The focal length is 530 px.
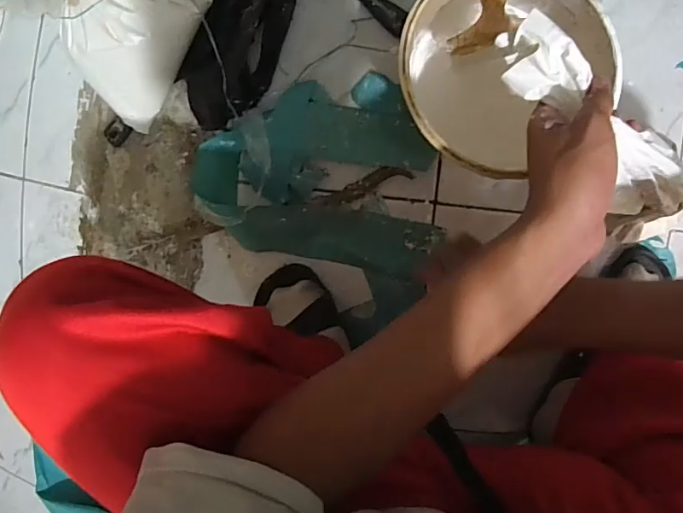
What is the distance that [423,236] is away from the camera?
0.60 meters

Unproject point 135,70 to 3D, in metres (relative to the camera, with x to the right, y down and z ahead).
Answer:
(-0.234, -0.201, 0.526)

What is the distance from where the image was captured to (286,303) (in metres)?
0.62

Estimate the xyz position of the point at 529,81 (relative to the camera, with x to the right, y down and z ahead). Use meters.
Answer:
(0.125, -0.115, 0.320)

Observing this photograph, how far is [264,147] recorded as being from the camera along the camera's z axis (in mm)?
552

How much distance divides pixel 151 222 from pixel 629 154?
0.54 meters

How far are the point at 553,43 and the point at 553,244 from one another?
0.470 ft

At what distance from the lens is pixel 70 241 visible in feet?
2.18

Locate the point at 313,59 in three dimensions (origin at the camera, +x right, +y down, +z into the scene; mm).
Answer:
(-34, -219, 560)

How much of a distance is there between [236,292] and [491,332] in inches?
16.37

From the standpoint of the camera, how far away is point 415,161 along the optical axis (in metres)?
0.58

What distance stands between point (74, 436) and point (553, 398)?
50.5 cm

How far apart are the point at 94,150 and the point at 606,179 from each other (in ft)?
1.96

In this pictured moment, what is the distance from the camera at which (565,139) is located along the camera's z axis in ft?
0.92

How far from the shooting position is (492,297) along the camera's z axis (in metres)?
0.28

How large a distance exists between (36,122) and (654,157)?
0.73m

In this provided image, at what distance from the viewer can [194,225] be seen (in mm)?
638

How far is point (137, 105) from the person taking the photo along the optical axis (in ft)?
1.84
